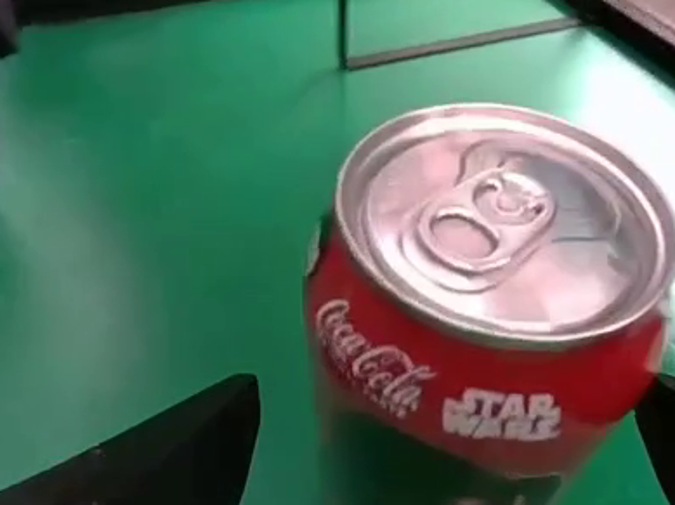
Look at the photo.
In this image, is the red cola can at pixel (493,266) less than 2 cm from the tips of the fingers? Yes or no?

No.

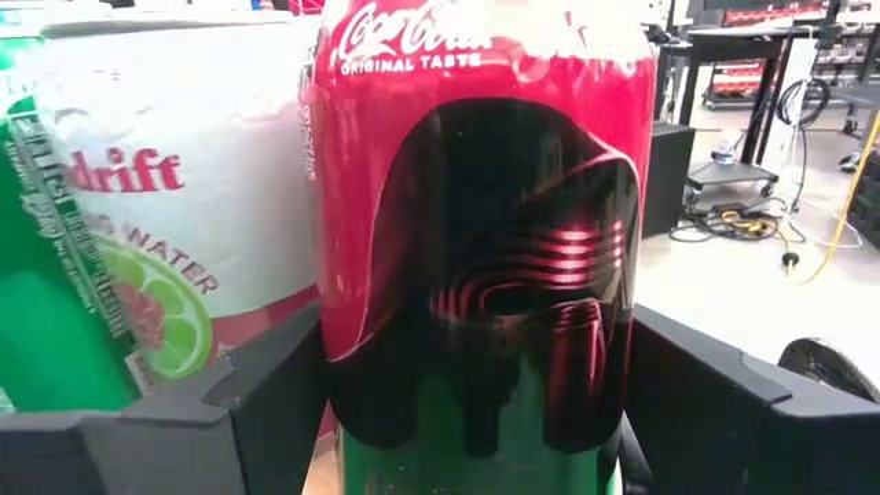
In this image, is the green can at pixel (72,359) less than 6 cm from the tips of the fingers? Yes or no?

No.

